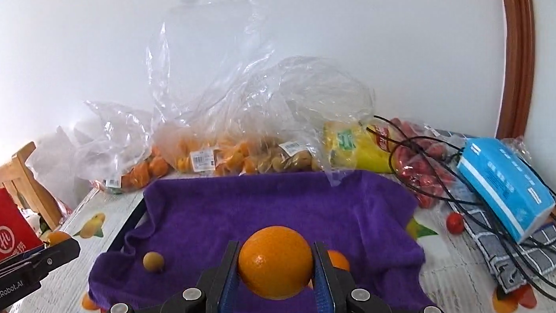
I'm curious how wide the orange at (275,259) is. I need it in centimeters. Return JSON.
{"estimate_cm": 3}
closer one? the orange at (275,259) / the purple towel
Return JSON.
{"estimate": "orange"}
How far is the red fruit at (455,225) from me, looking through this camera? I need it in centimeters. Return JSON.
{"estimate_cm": 24}
